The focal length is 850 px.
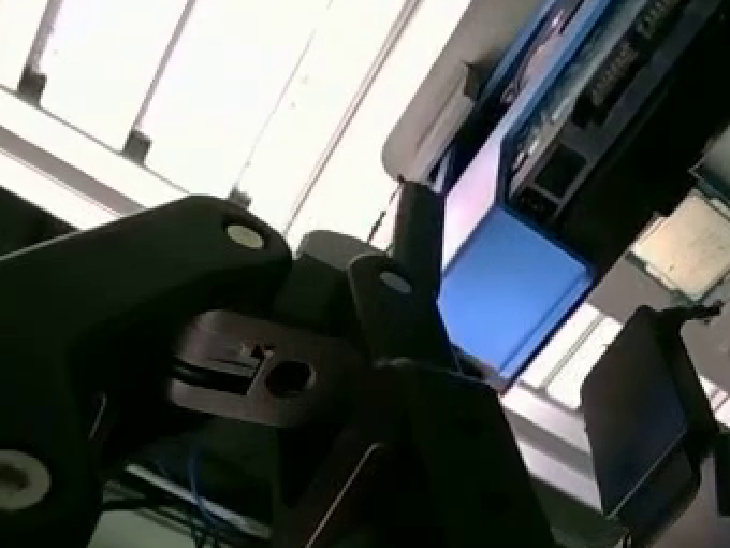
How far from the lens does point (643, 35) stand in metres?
0.131

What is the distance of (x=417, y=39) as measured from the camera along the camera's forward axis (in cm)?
28.8

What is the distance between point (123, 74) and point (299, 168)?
0.067 metres

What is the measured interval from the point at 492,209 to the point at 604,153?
0.067ft

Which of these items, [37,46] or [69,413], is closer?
[69,413]

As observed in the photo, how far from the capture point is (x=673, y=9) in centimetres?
12.8

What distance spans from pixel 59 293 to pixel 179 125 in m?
0.235

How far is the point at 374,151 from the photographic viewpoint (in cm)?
30.7

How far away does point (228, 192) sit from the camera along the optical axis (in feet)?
1.056

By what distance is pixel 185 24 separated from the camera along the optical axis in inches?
11.74

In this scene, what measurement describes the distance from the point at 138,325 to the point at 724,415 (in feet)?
0.978

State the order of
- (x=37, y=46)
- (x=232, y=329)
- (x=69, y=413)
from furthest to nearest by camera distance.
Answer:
(x=37, y=46), (x=232, y=329), (x=69, y=413)

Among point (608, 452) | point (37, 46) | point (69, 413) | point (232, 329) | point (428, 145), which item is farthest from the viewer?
point (37, 46)

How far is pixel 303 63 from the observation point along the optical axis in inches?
11.71

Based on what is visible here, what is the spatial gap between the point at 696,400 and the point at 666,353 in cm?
1.2

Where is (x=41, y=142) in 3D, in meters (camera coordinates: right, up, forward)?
(-0.115, 0.046, 0.324)

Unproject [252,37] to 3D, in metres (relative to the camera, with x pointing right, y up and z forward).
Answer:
(-0.037, 0.078, 0.297)

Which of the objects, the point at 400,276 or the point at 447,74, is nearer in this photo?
the point at 400,276

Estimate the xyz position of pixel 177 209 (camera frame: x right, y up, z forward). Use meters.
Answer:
(-0.023, 0.008, 0.109)

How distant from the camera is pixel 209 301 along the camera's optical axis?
10.0 cm

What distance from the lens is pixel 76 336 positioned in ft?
0.272
